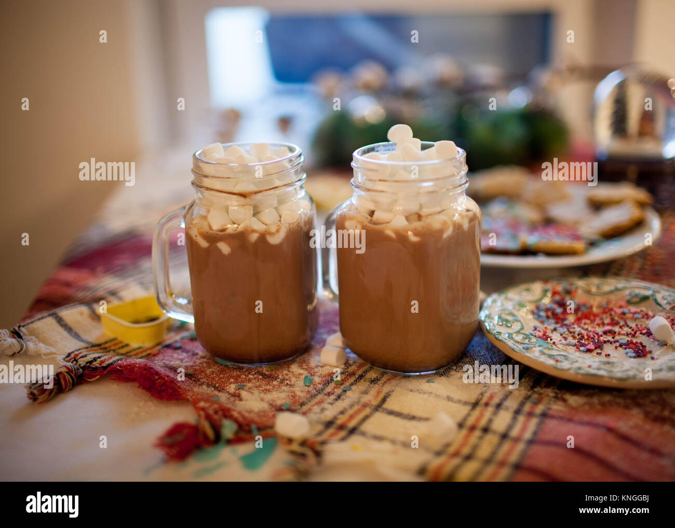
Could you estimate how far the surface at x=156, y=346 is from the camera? 68.7 cm
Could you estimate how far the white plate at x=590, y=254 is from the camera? 74.3 cm
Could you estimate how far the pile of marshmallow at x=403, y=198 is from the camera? 60.5 cm
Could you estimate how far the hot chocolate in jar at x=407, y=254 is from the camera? 60.1 cm
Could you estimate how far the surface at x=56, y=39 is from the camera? 113.4 cm
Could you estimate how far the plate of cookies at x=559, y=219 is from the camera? 86.5 cm
